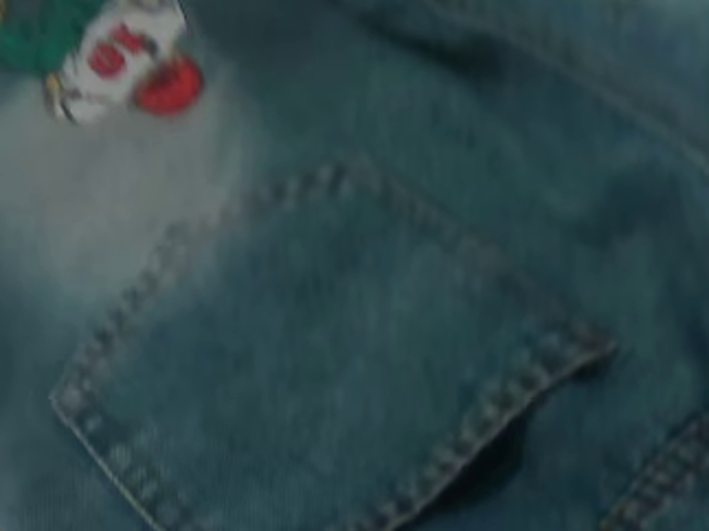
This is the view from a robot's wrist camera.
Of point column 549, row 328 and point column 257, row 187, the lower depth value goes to point column 549, row 328.
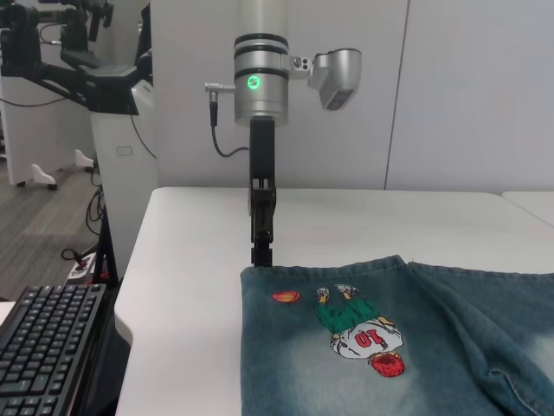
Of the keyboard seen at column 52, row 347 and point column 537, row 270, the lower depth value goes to point column 537, row 270.
